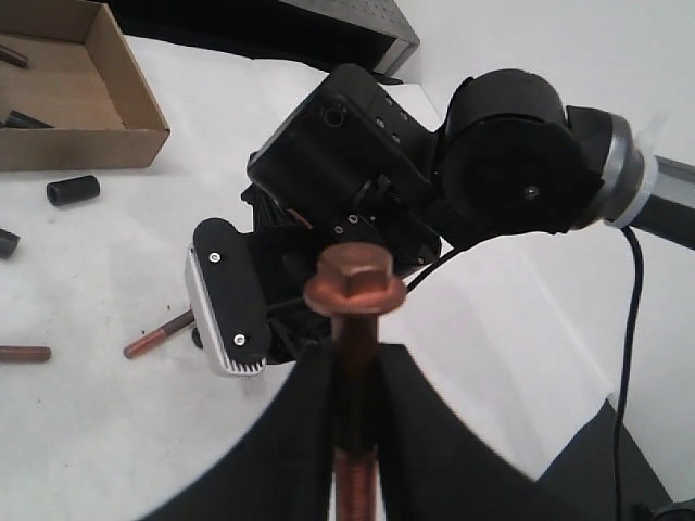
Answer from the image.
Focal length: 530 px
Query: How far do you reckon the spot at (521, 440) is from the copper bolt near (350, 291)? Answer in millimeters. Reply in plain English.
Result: The Euclidean distance from the spot at (521, 440) to the copper bolt near (350, 291) measures 568 mm.
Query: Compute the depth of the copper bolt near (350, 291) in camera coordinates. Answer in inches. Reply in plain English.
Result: The copper bolt near (350, 291) is at a depth of 3.9 in.
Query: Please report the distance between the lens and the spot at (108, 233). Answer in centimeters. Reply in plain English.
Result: Relative to the camera, the spot at (108, 233) sits at a depth of 41.9 cm.
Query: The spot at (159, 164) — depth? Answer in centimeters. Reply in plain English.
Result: Relative to the camera, the spot at (159, 164) sits at a depth of 49.0 cm.
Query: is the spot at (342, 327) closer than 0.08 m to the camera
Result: no
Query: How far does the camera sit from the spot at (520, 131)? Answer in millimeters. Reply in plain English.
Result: The spot at (520, 131) is at a depth of 207 mm.
